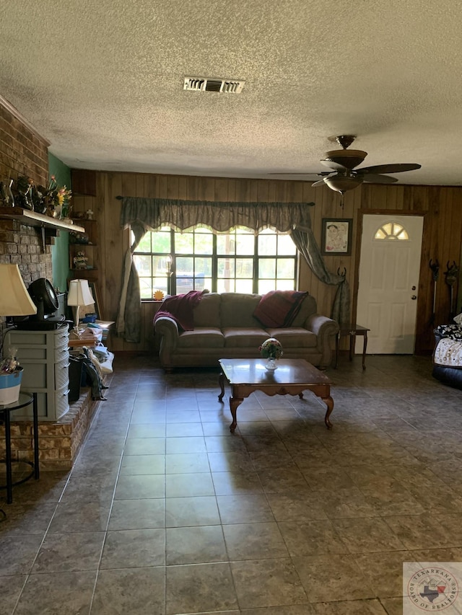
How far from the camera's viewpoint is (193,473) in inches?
118

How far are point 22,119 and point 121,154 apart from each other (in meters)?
1.41

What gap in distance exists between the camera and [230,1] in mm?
1834

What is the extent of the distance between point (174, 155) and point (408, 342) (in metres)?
4.32

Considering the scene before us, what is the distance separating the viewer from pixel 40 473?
2963 millimetres

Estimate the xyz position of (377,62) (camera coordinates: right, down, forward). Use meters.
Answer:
(0.77, -1.29, 2.37)

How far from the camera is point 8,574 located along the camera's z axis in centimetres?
204

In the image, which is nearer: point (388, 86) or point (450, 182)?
point (388, 86)

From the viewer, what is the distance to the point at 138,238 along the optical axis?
6.06 metres

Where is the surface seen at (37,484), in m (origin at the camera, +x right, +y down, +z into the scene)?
(-1.22, 1.12, 2.84)

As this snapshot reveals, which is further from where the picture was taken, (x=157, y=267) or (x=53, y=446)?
(x=157, y=267)

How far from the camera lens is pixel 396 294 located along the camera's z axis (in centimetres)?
661

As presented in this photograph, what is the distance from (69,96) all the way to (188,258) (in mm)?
3459

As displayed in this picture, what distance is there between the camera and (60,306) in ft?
15.7

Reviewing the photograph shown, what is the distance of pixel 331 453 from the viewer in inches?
132

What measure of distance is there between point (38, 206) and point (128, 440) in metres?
1.96

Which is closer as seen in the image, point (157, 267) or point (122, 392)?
point (122, 392)

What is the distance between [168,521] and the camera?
2.48 metres

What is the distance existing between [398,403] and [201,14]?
12.6 ft

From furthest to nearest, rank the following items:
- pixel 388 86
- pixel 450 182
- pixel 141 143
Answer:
pixel 450 182 > pixel 141 143 > pixel 388 86

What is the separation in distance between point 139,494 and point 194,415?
4.40ft

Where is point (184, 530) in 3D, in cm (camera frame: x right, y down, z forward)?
(-25, 119, 240)

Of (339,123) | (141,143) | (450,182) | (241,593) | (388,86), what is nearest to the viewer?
(241,593)
